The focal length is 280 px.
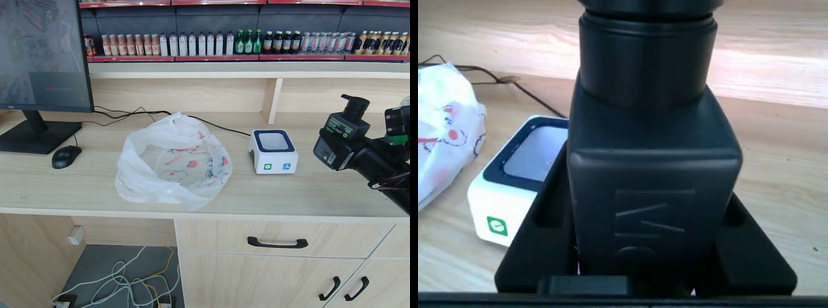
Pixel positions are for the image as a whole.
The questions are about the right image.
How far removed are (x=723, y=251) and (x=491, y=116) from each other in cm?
48.8

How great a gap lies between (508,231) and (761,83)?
0.444m

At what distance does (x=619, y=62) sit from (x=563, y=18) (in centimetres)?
53.1

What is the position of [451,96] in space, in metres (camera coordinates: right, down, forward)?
(-0.250, -0.084, 0.394)

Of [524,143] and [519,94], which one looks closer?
[524,143]

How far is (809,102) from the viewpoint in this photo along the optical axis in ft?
1.509

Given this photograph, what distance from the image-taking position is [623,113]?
6.7 centimetres

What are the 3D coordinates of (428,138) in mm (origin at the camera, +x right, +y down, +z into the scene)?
(-281, -23, 388)

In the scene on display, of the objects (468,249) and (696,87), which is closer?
(696,87)

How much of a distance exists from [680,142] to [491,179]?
194 millimetres

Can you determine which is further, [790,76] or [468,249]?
[790,76]

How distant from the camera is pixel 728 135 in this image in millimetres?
63

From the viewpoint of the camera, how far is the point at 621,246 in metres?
0.072

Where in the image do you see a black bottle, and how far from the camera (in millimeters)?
(648,162), 58 millimeters

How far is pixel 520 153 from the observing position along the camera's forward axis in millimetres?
250

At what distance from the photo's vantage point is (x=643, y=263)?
77 millimetres

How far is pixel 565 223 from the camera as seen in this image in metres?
0.080

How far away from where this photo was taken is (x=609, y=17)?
60 mm
